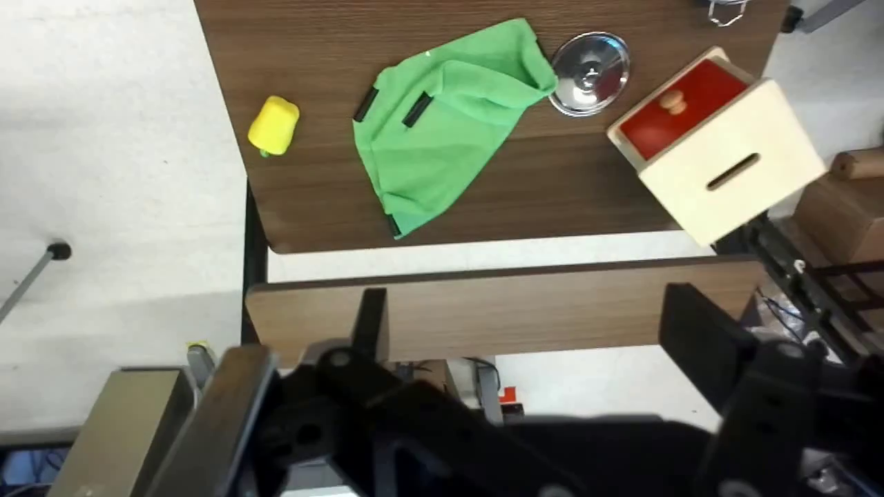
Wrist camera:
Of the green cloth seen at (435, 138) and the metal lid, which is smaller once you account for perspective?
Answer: the metal lid
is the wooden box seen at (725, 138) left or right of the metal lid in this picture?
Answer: right
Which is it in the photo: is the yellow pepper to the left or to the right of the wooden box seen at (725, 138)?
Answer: left
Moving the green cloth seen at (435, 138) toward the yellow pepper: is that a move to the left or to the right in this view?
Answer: left
